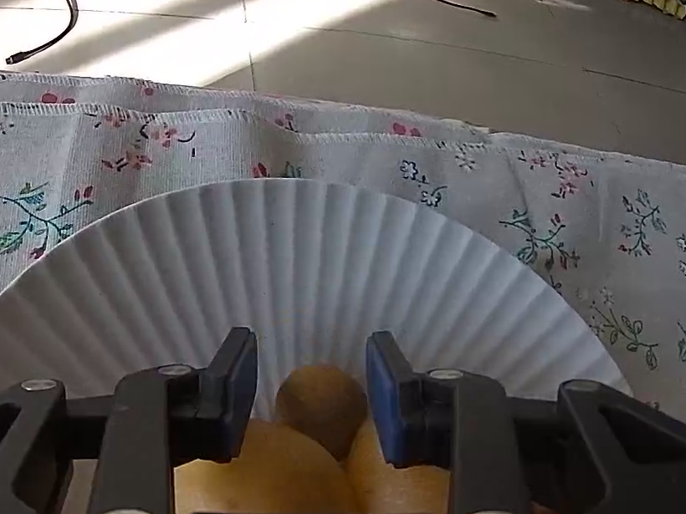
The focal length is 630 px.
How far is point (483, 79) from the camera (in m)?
0.700
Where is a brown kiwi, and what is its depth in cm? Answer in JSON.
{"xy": [319, 398], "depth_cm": 12.7}
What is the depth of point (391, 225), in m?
0.155
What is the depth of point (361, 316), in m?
0.150
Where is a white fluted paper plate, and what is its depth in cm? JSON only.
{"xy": [319, 266], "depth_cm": 14.9}
